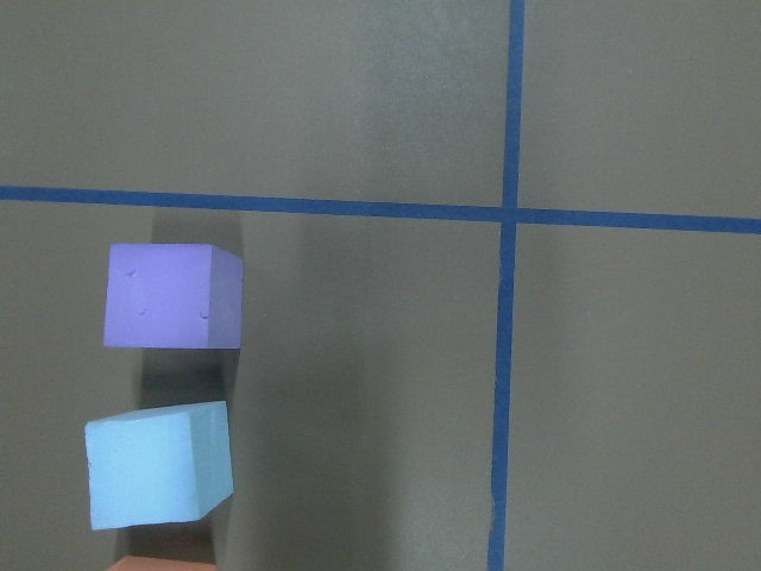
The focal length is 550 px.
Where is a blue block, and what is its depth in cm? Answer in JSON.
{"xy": [157, 460], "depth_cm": 29.5}
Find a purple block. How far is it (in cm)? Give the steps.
Location: (175, 294)
Opposite edges: (107, 296), (241, 296)
Size in the image = 241 − 107 = 134 px
Physical size ≈ 8.1 cm
Depth = focal length × physical size ÷ size in the image = 550 × 8.1 ÷ 134 = 33.2 cm
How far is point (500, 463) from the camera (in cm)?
35.4
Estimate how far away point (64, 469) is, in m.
0.37
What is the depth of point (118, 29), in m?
0.40
